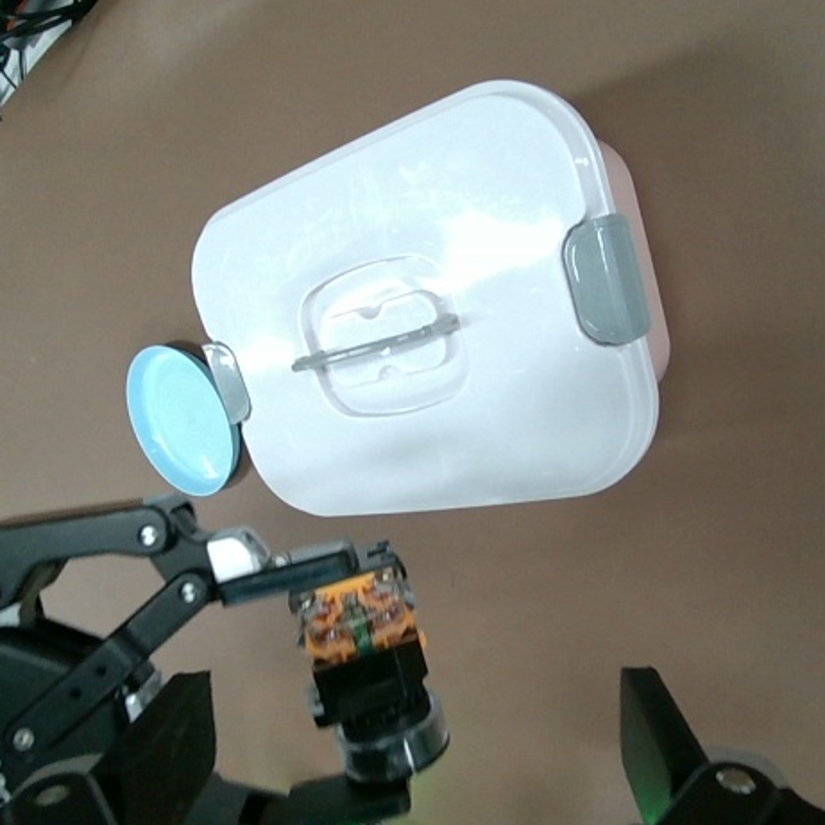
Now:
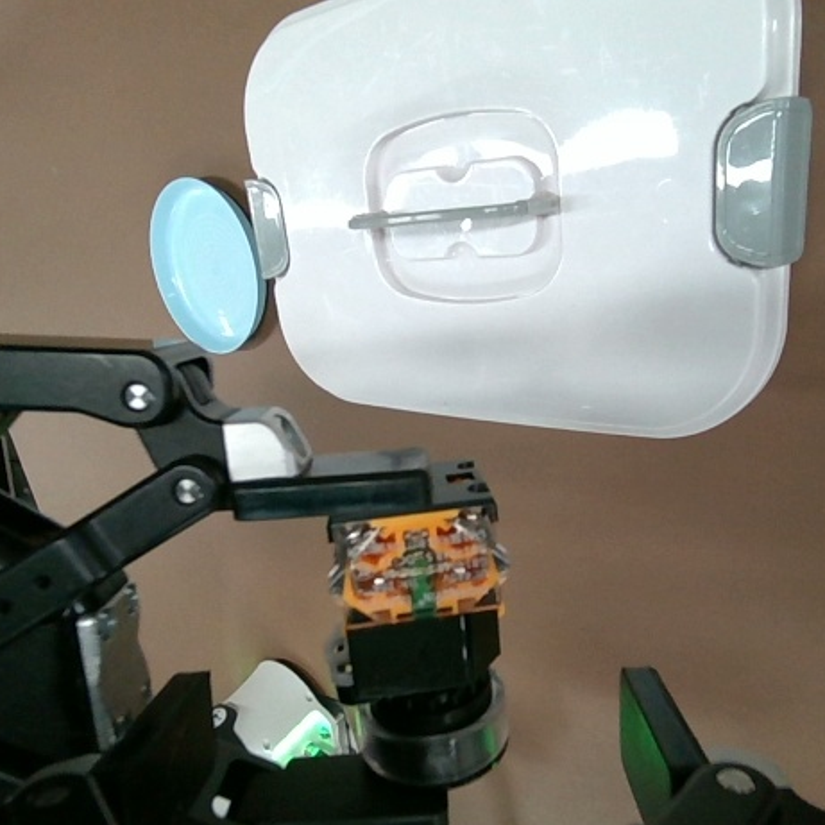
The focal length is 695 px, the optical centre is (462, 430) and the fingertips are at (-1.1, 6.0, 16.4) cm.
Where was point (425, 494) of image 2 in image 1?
[348, 566]
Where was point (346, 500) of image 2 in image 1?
[295, 579]
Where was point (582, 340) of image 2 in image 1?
[499, 428]
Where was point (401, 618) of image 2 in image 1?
[350, 657]
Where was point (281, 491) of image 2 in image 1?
[252, 582]
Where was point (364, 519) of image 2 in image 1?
[310, 590]
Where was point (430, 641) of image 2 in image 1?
[373, 669]
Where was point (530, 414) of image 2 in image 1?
[472, 497]
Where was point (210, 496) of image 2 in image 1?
[204, 593]
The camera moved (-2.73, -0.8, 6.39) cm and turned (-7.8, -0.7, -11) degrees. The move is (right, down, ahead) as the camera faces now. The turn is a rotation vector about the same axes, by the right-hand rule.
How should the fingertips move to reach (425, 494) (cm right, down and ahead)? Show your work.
Match in image 1: (348, 566)
Lens distortion: small
Without the rotation = (348, 566) rotated by (7.8, 0.7, 11) degrees = (344, 447)
Disparity in x = 344 - 425 = -81 px
Pixels from centre = 344 - 462 = -118 px
Depth = (focal length * move right - pixels from centre * move ahead) / disparity = (695 * (-2.73) - (-118) * 6.39) / (-81) = (-1897.35 - (-754.02)) / (-81) = -1143.33 / (-81) = 14.1 cm
Right of the camera = (x - centre x) * depth / focal length = (425 - 462) * 14.1 / 695 = -0.8 cm
Down from the camera = (y - centre y) * depth / focal length = (494 - 430) * 14.1 / 695 = 1.3 cm
Offset = (right, down, depth) - fingertips = (-0.8, 1.3, 14.1) - (-1.1, 6.0, 16.4) = (0.3, -4.7, -2.3) cm
Between the fingers? no
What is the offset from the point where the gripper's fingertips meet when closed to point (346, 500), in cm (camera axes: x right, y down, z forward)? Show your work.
Match in image 1: (295, 579)
Lens distortion: small
Without the rotation = (295, 579) rotated by (7.8, 0.7, 11) degrees = (291, 450)
Disparity in x = 291 - 346 = -55 px
Pixels from centre = 291 - 462 = -171 px
Depth = (focal length * move right - pixels from centre * move ahead) / disparity = (695 * (-2.73) - (-171) * 6.39) / (-55) = (-1897.35 - (-1092.69)) / (-55) = -804.66 / (-55) = 14.6 cm
Right of the camera = (x - centre x) * depth / focal length = (346 - 462) * 14.6 / 695 = -2.4 cm
Down from the camera = (y - centre y) * depth / focal length = (500 - 430) * 14.6 / 695 = 1.5 cm
Offset = (right, down, depth) - fingertips = (-2.4, 1.5, 14.6) - (-1.1, 6.0, 16.4) = (-1.3, -4.5, -1.8) cm
Between the fingers? no
